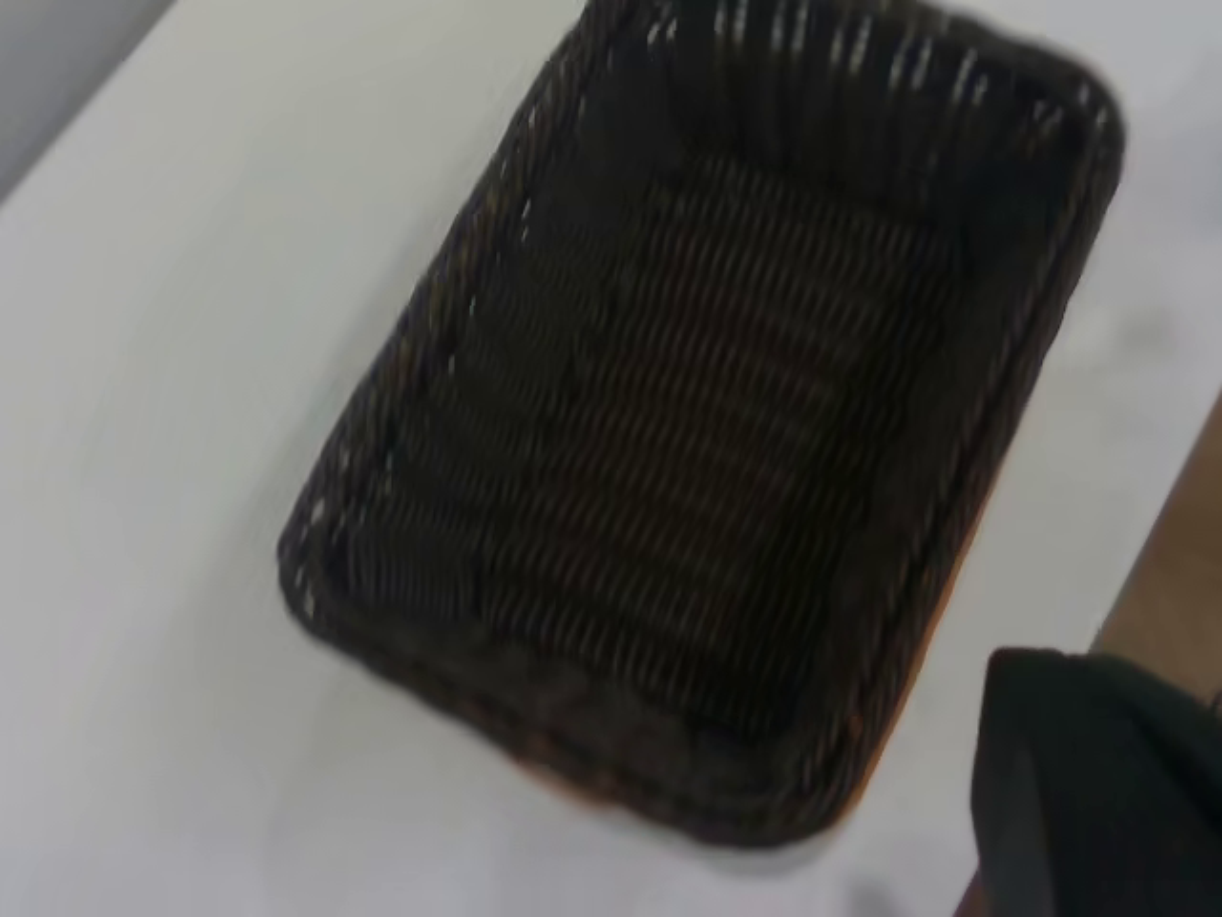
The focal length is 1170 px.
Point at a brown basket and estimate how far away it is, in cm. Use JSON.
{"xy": [642, 497], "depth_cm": 51.3}
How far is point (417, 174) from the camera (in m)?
0.578
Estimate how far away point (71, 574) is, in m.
0.545
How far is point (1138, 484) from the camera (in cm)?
49.4
